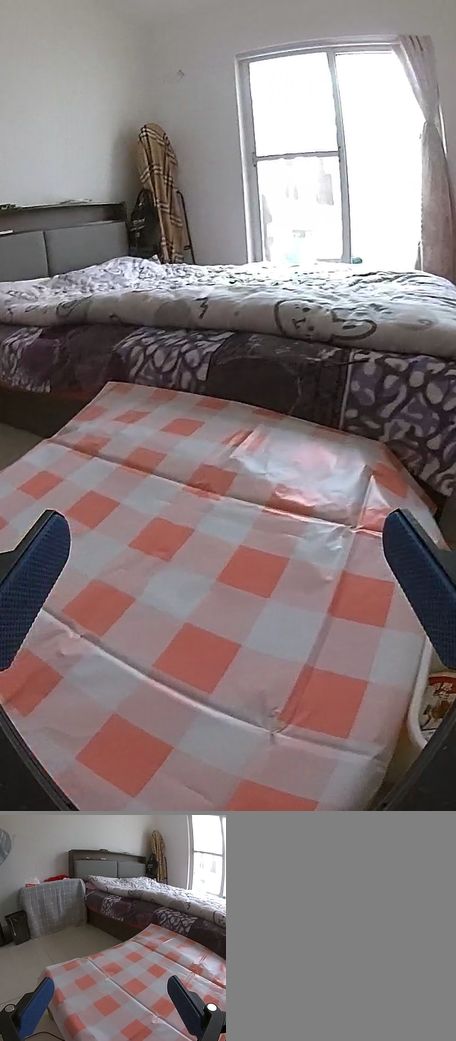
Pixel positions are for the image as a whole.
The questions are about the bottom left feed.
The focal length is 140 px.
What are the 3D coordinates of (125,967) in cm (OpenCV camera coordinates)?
(4.7, 14.2, 49.3)

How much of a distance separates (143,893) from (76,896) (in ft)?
2.364

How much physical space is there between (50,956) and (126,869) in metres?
1.854

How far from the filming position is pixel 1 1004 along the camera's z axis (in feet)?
1.732

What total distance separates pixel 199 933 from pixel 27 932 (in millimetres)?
1429

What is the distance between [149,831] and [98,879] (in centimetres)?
195.2

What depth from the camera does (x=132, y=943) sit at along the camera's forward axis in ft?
2.147

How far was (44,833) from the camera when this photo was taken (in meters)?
1.380

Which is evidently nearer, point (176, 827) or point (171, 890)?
point (171, 890)

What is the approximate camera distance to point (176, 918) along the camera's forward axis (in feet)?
2.551

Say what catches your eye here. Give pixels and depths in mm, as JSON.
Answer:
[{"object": "covered side table", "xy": [53, 907], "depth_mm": 1317}, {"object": "orange-and-white checked cloth", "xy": [136, 993], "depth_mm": 378}, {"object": "small black bin", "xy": [18, 927], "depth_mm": 1108}]

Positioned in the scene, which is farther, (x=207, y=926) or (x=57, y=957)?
(x=57, y=957)

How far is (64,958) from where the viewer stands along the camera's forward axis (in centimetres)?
99.1

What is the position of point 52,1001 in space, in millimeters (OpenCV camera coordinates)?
(-188, 224, 366)

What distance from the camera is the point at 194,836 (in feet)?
6.757

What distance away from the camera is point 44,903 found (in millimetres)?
1245

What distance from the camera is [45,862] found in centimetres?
153.8
